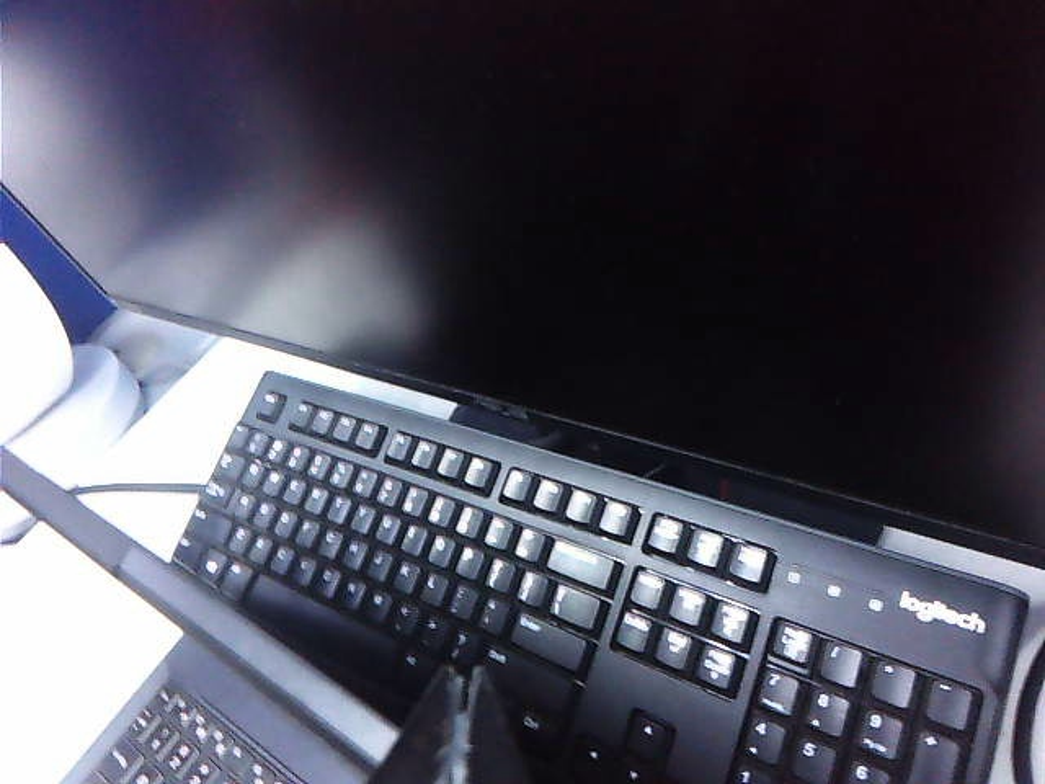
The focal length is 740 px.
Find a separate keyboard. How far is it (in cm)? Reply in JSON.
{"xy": [606, 574], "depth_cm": 34.8}
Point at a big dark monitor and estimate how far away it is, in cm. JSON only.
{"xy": [619, 213], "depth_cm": 19.0}
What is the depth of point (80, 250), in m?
0.42
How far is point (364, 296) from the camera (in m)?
0.30
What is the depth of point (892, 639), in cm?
29.0
